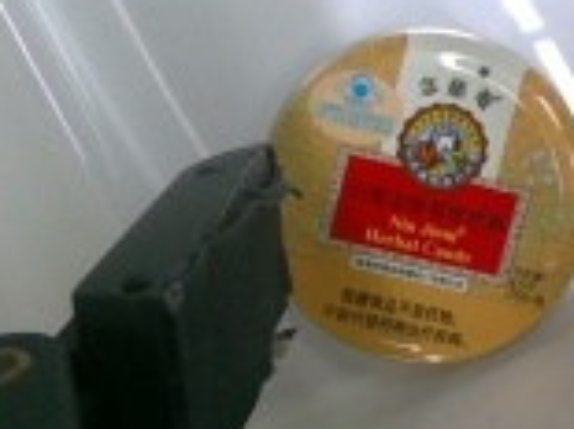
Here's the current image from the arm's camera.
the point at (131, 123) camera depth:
19.5 centimeters
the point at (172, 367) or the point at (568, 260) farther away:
the point at (568, 260)
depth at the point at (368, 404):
19.3 centimeters
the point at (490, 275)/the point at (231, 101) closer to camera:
the point at (490, 275)
